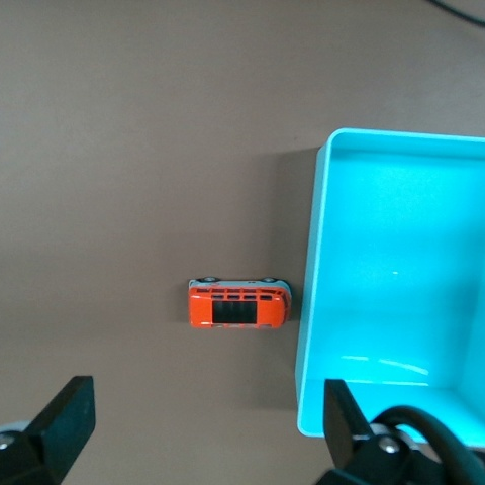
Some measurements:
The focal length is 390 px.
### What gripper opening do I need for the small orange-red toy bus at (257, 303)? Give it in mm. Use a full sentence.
A grasp on the small orange-red toy bus at (257, 303) requires a jaw opening of about 52 mm.

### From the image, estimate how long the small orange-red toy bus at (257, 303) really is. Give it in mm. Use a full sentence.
The length of the small orange-red toy bus at (257, 303) is about 115 mm.

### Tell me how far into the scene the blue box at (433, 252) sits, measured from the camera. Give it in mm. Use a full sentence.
The camera is separated from the blue box at (433, 252) by 475 mm.

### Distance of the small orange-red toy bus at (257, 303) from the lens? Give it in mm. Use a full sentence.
The range from the camera to the small orange-red toy bus at (257, 303) is 435 mm.

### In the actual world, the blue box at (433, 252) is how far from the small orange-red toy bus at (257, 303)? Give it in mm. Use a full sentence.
In the real scene, the blue box at (433, 252) and the small orange-red toy bus at (257, 303) are separated by 229 mm, point to point.

